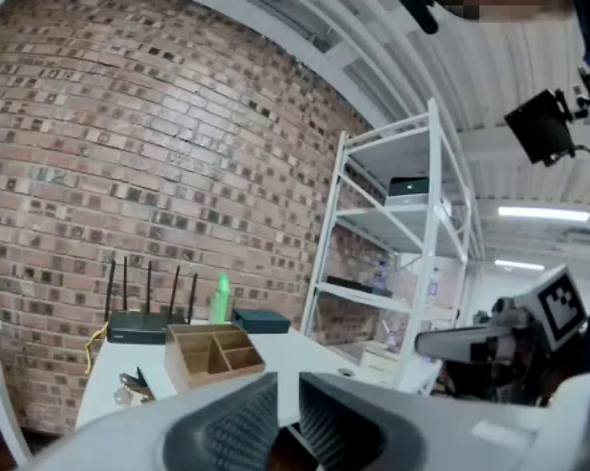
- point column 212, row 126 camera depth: 805 mm
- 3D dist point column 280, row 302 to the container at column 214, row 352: 630 mm
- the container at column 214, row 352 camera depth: 382 mm
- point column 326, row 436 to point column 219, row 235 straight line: 828 mm
